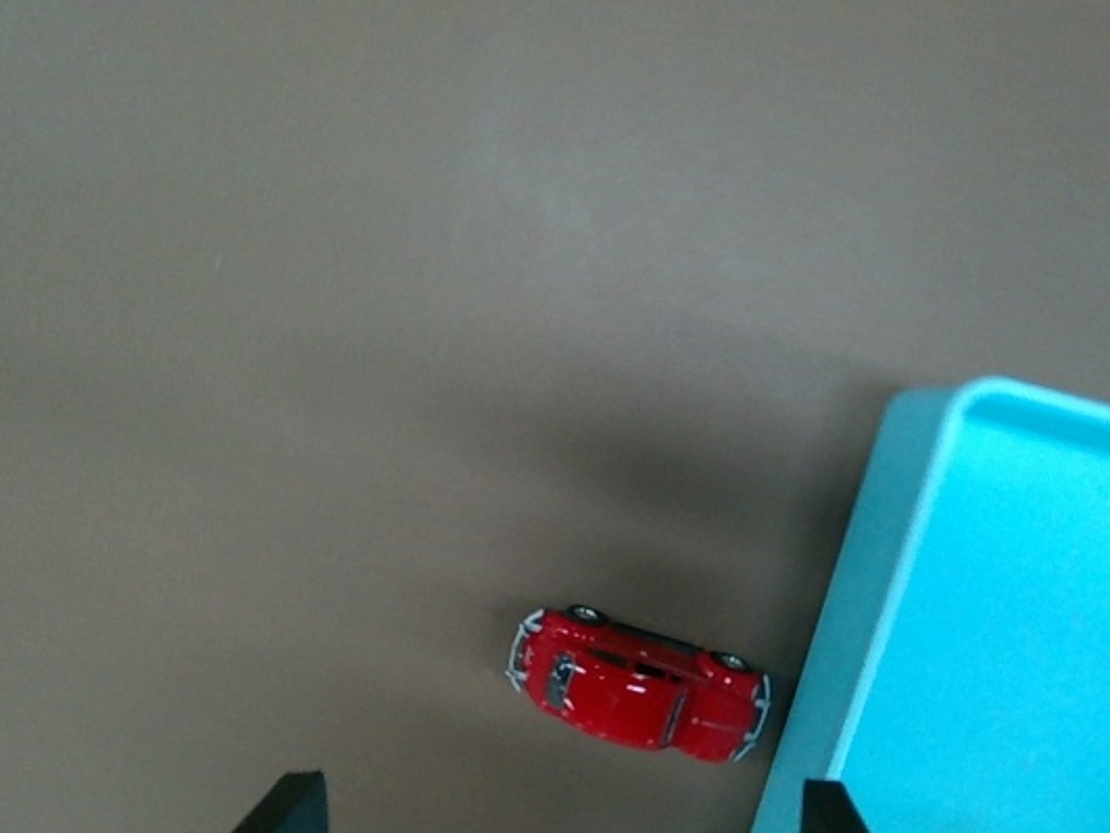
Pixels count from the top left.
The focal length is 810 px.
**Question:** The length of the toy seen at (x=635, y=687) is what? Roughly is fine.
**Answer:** 113 millimeters

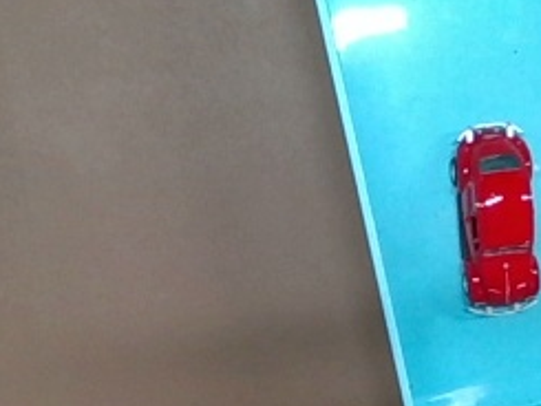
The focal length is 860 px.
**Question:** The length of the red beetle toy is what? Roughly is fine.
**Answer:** 114 millimeters

